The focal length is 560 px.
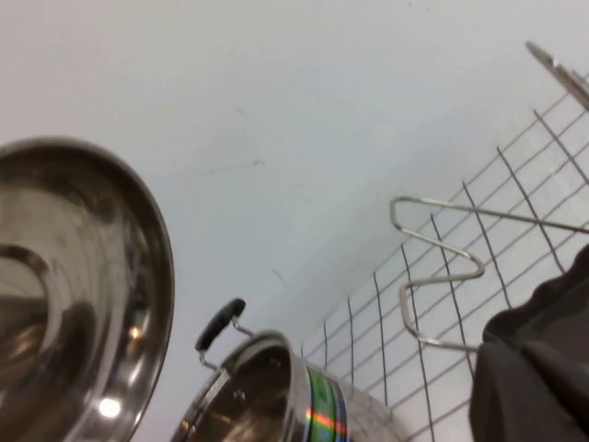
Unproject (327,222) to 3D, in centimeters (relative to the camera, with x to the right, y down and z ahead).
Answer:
(3.8, -1.1, 61.6)

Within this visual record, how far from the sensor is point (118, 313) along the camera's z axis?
0.343 m

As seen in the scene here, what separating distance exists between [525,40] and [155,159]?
0.368m

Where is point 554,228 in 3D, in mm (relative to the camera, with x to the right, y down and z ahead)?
(211, -3, 454)

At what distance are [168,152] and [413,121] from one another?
0.804ft

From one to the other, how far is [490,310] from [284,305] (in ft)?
0.928

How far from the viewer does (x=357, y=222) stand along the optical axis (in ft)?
2.028

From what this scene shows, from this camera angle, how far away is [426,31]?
497mm

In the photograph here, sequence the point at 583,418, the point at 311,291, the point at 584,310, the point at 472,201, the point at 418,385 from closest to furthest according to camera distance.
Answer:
1. the point at 583,418
2. the point at 584,310
3. the point at 418,385
4. the point at 472,201
5. the point at 311,291

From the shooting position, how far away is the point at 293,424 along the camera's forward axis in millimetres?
368

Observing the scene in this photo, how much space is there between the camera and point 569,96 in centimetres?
52.8

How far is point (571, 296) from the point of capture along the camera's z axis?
1.295ft

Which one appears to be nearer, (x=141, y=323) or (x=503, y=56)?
(x=141, y=323)

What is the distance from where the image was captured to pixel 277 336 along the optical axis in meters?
0.454

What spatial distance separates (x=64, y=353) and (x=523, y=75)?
45.6 cm

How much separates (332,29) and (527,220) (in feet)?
0.778

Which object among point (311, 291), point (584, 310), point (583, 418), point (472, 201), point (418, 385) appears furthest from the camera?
point (311, 291)

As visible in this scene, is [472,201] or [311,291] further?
[311,291]

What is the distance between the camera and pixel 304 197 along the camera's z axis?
23.43 inches

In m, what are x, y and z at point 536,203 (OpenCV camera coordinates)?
(0.211, -0.026, 0.489)

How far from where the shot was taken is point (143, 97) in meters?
0.533

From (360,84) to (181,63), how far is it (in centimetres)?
16.6

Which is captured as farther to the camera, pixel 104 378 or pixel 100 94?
pixel 100 94
